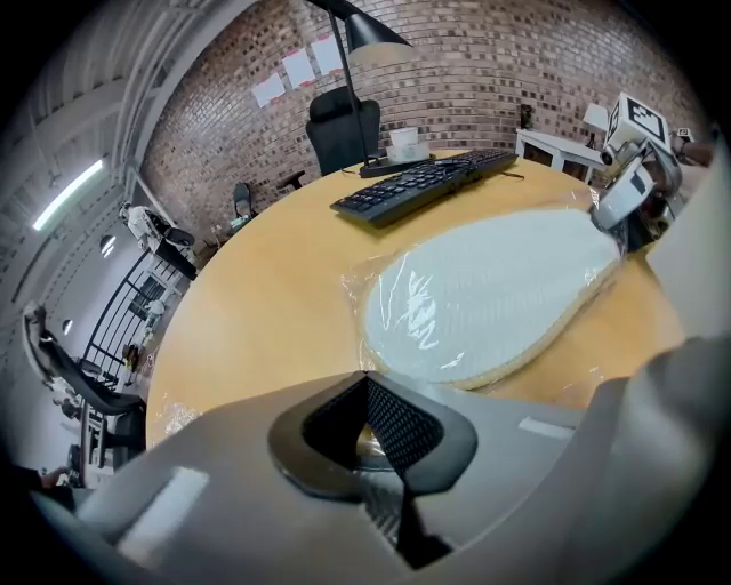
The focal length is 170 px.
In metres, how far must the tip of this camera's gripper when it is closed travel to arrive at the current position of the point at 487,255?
0.120

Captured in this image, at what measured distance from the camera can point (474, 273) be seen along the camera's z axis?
11.2 cm

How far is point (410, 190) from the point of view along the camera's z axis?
21.6cm

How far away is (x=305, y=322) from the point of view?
0.524 feet

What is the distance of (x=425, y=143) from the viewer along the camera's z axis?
354 mm

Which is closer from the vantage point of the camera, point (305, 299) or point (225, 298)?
point (305, 299)

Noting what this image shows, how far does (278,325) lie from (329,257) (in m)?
0.102

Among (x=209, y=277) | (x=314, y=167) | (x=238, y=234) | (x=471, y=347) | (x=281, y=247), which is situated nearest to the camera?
(x=471, y=347)

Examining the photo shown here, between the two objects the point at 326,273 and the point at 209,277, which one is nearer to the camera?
the point at 326,273

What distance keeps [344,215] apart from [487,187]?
0.256m

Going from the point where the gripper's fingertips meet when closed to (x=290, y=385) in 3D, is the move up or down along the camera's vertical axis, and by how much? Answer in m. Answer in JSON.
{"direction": "down", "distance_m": 0.024}

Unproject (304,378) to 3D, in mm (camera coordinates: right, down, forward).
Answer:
(-47, 71, 124)

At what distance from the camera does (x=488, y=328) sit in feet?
0.291

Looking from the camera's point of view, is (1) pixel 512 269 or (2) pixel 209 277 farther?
(2) pixel 209 277

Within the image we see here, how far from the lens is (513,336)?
0.267ft

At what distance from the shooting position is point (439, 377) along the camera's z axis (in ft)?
0.314

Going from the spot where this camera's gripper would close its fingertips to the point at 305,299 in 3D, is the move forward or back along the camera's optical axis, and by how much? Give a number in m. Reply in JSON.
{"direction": "forward", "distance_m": 0.069}

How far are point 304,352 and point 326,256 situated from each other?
0.126 metres

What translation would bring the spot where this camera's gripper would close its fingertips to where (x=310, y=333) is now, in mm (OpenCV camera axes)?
(-57, -14, 41)

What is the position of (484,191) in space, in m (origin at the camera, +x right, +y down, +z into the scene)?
(0.203, -0.165, 0.230)

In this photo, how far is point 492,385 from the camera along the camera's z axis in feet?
0.283

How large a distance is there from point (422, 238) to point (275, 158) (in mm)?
2033

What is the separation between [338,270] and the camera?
0.637 ft

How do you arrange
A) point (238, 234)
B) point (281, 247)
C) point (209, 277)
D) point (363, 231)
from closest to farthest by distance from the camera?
point (363, 231)
point (281, 247)
point (209, 277)
point (238, 234)

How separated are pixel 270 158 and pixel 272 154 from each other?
0.173ft

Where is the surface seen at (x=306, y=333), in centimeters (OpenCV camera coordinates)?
(-5.3, 4.0, 15.2)

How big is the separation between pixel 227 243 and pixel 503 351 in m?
0.613
